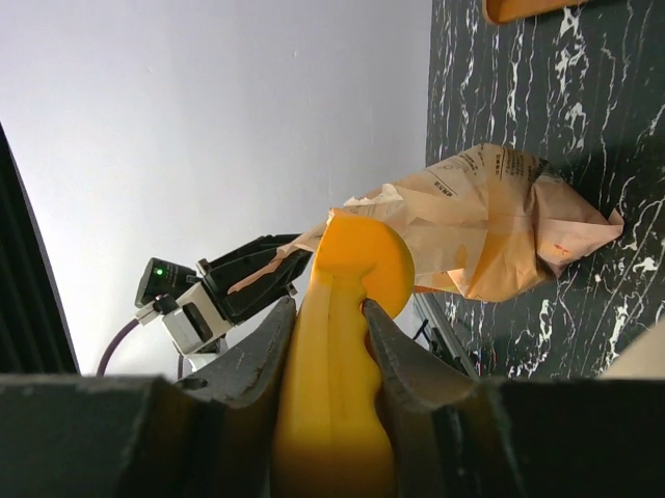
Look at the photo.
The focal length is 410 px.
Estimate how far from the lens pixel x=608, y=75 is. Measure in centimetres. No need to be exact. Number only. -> 31
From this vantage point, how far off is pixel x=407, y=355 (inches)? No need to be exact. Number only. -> 4
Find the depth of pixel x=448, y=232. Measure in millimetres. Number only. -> 317
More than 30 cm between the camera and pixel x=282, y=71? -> yep
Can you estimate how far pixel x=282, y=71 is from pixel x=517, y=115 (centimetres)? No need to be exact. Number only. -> 55
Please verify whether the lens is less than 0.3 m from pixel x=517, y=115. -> nope
